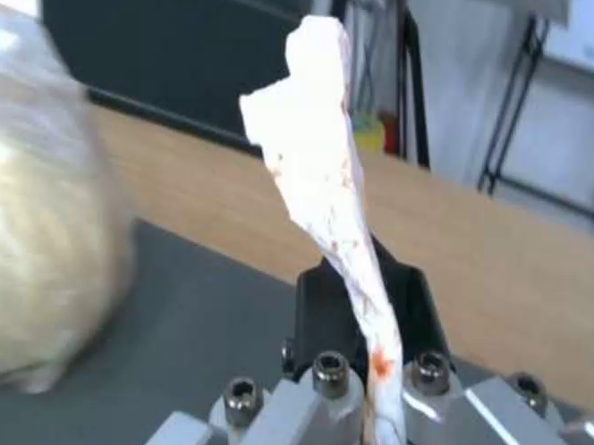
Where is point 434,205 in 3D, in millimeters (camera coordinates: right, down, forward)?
(112, -10, 353)

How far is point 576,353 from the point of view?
0.230m

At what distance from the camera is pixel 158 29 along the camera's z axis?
34.9 cm

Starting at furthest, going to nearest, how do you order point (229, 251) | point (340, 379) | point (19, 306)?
1. point (229, 251)
2. point (19, 306)
3. point (340, 379)

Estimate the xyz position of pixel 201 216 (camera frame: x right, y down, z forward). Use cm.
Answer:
(-5.8, -0.2, 27.0)

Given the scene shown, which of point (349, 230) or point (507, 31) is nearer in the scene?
point (349, 230)

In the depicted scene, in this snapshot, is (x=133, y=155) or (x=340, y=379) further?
(x=133, y=155)

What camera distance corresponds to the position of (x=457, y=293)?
0.849 feet

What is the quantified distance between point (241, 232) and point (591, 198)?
290.8 centimetres

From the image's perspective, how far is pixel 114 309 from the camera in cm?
16.1

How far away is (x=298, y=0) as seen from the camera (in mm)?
355

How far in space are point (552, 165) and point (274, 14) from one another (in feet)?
8.812

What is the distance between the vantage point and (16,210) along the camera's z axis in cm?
13.5

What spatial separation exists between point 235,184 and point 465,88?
7.984ft

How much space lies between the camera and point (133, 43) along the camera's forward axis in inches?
13.98

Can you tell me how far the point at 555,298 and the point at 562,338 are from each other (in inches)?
1.39

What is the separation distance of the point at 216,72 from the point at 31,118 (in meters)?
0.221

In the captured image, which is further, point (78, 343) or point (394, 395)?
point (78, 343)

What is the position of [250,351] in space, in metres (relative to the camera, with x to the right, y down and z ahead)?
(-0.019, 0.040, 0.180)

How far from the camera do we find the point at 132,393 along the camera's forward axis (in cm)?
14.6

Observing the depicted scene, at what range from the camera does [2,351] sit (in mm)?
133

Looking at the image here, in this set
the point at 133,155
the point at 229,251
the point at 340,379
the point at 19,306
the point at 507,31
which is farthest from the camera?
the point at 507,31

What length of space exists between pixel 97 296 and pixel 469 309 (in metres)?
0.195
